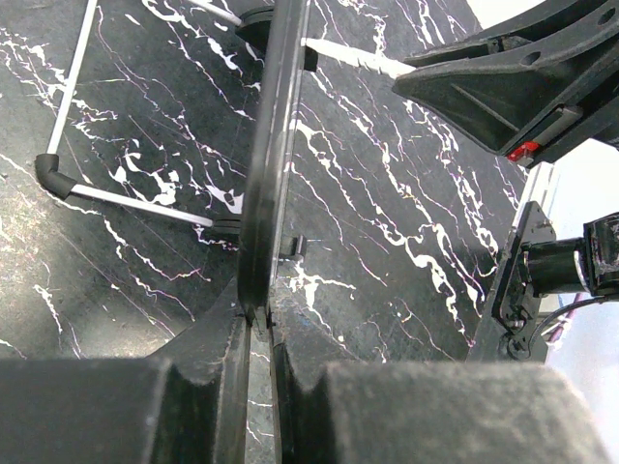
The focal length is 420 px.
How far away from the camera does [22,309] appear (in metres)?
0.19

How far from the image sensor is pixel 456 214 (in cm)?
46.7

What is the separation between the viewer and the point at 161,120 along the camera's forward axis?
262 mm

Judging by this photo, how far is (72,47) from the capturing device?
0.23 metres

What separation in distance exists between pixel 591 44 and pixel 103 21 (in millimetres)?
263

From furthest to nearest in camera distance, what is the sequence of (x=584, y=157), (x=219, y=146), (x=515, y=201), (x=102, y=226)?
(x=584, y=157) > (x=515, y=201) > (x=219, y=146) > (x=102, y=226)

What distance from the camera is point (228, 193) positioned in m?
0.28

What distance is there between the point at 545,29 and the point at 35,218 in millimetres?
289

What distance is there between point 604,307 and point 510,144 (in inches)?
22.25

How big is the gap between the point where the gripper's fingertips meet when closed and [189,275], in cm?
12.1

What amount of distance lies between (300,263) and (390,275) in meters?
0.10

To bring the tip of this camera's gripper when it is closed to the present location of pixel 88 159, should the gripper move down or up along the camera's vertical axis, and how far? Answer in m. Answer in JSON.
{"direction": "up", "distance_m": 0.061}

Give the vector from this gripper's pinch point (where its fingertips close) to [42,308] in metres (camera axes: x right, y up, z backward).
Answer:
(-0.118, -0.020, -0.051)

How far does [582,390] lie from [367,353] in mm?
414

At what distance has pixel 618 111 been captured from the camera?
0.22 metres

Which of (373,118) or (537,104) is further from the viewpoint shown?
(373,118)

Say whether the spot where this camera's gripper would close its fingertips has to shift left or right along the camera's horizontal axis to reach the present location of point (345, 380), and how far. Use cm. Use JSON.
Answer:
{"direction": "right", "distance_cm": 2.1}

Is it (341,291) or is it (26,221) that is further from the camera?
(341,291)

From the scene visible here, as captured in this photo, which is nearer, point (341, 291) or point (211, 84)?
point (211, 84)

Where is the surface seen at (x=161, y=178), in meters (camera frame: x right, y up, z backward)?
(-0.093, 0.034, -0.255)

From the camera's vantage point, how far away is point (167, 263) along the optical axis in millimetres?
247

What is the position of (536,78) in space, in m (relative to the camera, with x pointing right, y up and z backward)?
(0.117, 0.080, -0.230)

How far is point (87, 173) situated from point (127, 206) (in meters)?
0.03

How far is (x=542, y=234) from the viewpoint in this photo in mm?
575

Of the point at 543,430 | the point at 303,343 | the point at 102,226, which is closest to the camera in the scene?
the point at 543,430

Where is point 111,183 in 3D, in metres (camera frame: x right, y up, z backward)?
(-0.116, 0.029, -0.234)

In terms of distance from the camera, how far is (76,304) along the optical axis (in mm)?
210
